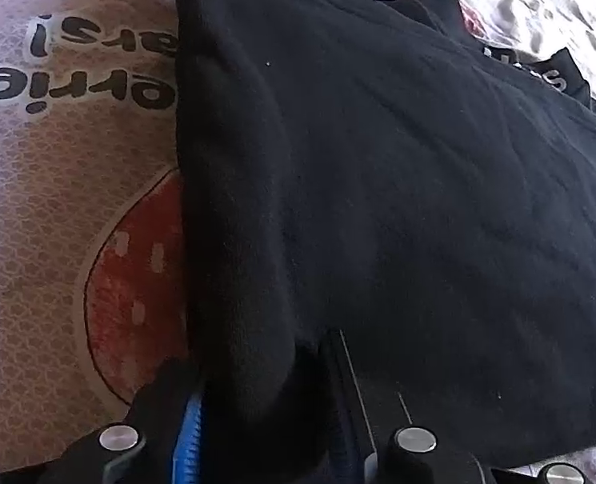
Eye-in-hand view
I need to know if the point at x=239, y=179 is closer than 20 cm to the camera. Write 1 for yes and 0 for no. 1
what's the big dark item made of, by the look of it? Soft fabric, maybe fleece or cotton
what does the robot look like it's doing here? It seems to be gripping the edge of a dark piece of fabric, maybe to fold or move it.
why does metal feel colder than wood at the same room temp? Metal conducts heat away from your skin faster than wood does.
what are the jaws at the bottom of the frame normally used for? They're used to grab and hold things so the robot can move them.
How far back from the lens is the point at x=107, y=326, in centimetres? 12.6 cm
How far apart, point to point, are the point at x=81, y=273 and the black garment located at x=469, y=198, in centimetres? 13.2 cm
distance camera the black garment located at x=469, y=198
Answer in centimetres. 17.0 cm
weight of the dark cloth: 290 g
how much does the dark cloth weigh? The dark cloth weighs 290 g.
